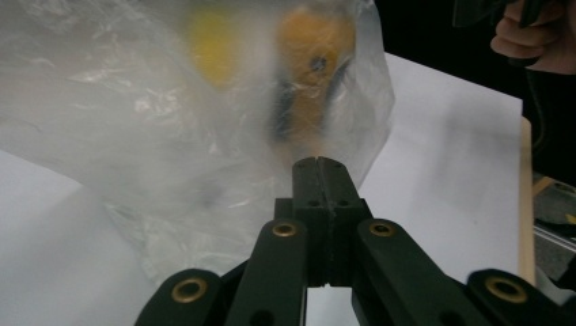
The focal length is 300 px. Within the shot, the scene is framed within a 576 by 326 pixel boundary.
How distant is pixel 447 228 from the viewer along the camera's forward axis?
259mm

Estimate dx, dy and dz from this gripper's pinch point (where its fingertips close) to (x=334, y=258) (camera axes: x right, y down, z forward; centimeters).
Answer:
(0.3, 1.9, -3.3)

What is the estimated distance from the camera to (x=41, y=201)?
222 millimetres

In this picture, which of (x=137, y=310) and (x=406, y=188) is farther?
(x=406, y=188)

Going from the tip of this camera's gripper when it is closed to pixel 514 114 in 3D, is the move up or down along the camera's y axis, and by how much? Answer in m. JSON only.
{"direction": "up", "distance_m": 0.080}

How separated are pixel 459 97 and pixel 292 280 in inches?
19.36

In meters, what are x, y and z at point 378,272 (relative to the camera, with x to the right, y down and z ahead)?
(0.019, 0.022, 0.060)

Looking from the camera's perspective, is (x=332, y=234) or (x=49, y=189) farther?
(x=49, y=189)

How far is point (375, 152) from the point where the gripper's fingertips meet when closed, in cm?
22.3

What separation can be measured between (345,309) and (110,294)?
15.1 cm

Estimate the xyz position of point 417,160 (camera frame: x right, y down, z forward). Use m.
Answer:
(0.142, -0.003, 0.322)

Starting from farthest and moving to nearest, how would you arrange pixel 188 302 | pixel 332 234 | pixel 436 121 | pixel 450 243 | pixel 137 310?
pixel 436 121
pixel 450 243
pixel 137 310
pixel 332 234
pixel 188 302

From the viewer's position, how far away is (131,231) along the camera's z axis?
212 millimetres

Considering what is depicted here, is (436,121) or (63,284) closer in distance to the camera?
(63,284)

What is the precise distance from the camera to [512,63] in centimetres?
29.2

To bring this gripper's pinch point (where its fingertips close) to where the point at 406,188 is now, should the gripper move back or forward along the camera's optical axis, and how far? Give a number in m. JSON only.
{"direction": "forward", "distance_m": 0.175}

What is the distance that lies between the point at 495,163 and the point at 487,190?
0.056 meters

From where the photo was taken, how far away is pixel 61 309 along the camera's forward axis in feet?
0.566

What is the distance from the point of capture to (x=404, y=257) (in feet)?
0.205

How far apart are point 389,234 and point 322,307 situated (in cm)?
14.6

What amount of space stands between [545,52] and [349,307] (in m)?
0.294

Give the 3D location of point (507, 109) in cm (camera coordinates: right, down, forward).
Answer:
(33.3, -8.2, 44.4)

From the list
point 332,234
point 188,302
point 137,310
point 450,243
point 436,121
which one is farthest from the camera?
point 436,121

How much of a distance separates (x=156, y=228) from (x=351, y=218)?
179 mm

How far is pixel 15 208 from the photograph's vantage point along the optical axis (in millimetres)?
214

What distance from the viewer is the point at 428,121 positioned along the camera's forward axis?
0.385 m

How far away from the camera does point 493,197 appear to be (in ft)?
0.972
